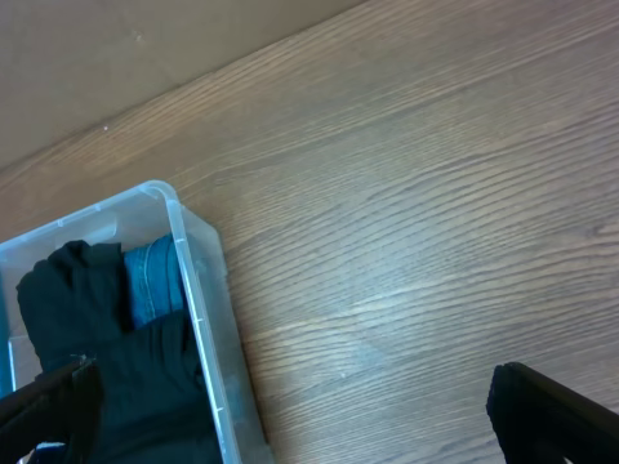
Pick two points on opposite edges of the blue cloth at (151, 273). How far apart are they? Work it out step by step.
True span ~ 8.2 cm
Edges: (146, 246), (160, 316)
Apparent span = sqrt((160 - 146)**2 + (316 - 246)**2) = 71 px
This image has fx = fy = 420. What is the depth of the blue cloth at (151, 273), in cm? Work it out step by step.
Depth = focal length * true span / apparent span = 420 * 8.2 / 71 = 48.5 cm
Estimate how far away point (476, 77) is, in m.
0.498
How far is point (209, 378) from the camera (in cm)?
37.2
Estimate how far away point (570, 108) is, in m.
0.461
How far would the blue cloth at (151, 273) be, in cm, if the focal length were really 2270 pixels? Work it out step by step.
Depth = focal length * true span / apparent span = 2270 * 8.2 / 71 = 262.2 cm
